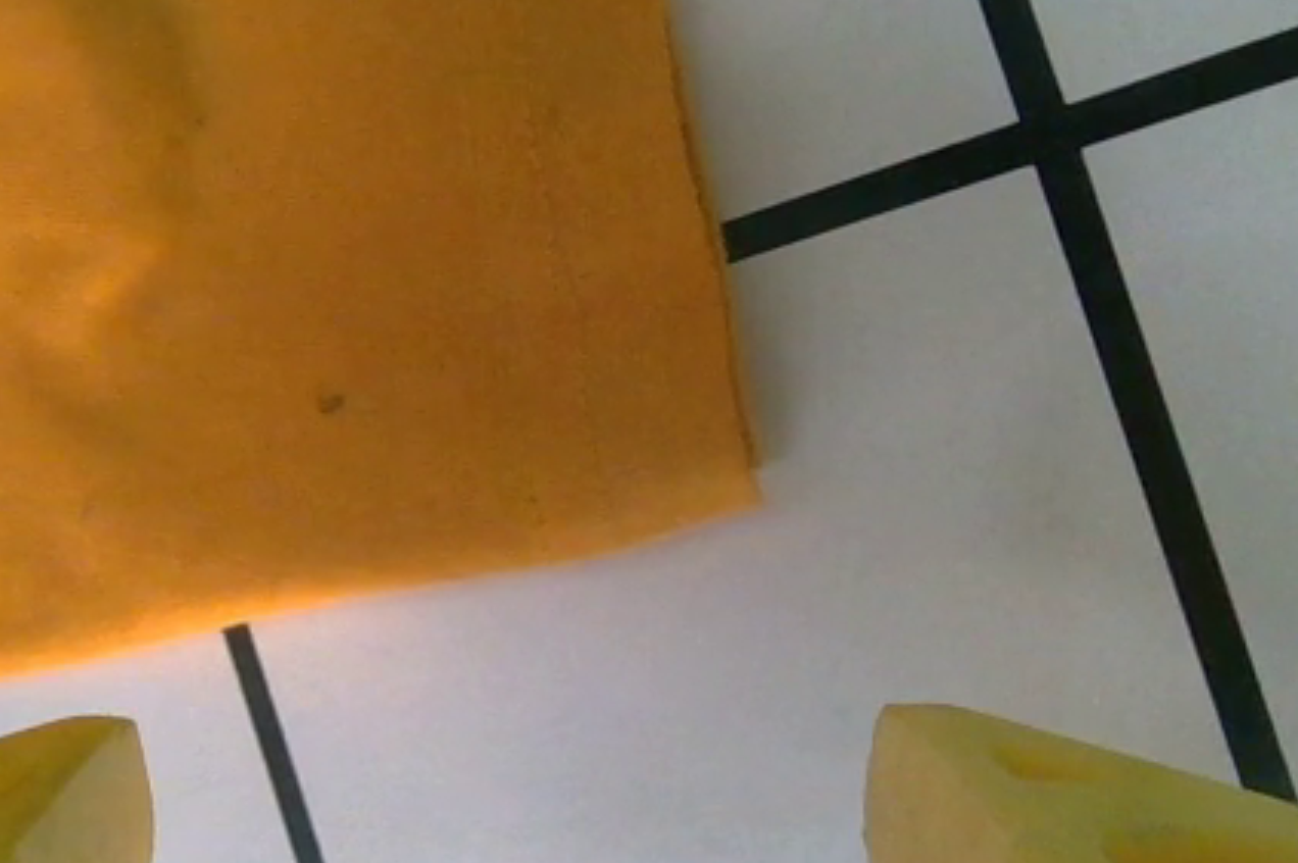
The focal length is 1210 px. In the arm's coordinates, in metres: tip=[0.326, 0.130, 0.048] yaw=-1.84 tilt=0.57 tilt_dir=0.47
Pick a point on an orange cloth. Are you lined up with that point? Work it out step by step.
Orange cloth: pixel (102, 200)
Where the gripper would land: (634, 646)
Gap right in the picture ≈ -0.062 m
Gap up in the picture ≈ 0.047 m
Picture right, in the arm's axes = (cos(yaw), sin(yaw)) = (cos(-1.84), sin(-1.84)) = (-0.266, -0.964)
Picture up, in the arm's axes = (-sin(yaw), cos(yaw)) = (0.964, -0.266)
Move = gap right × picture right + gap up × picture up = -0.062 × (-0.266, -0.964) + 0.047 × (0.964, -0.266) = (0.062, 0.047) m
Target = tip + move = (0.326, 0.130) + (0.062, 0.047) = (0.388, 0.177) m
Distance to move = √(0.062² + 0.047²) = 0.078 m
Lined up (within 0.02 m)? 0.078 ≥ 0.02, so no
